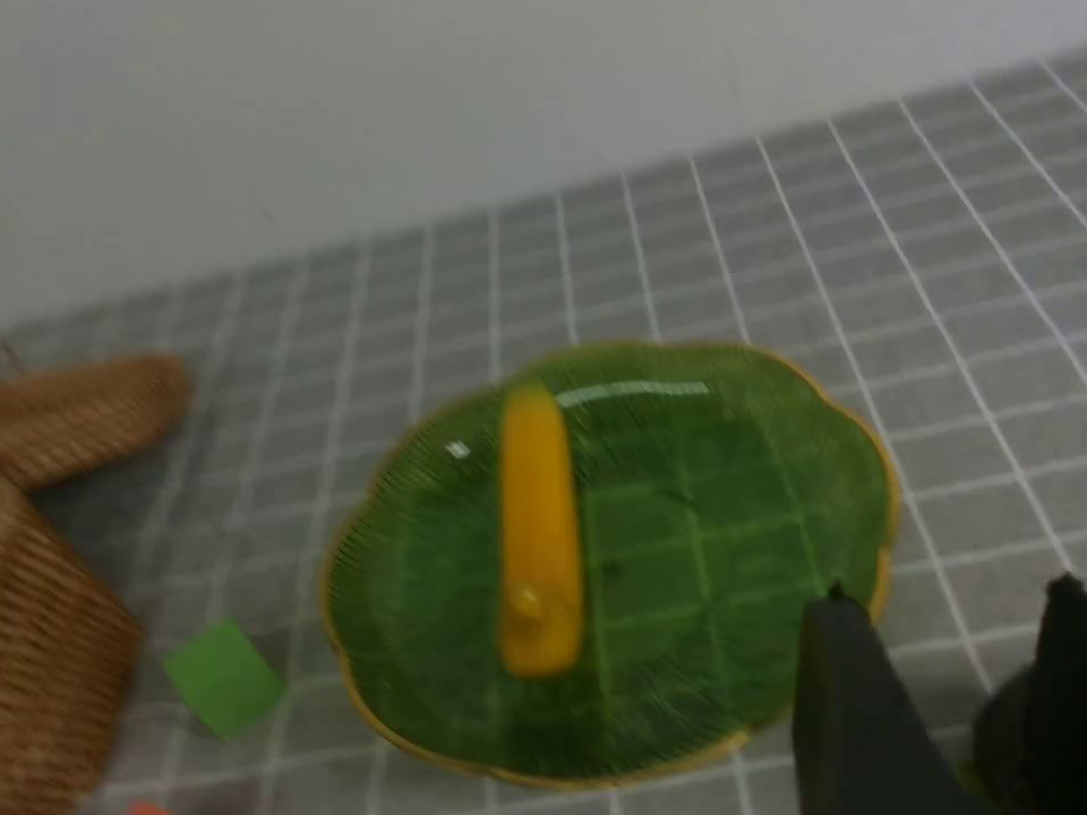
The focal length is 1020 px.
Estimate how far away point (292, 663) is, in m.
0.480
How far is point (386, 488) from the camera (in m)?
0.499
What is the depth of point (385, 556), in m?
0.489
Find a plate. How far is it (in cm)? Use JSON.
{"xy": [708, 511], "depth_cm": 48.3}
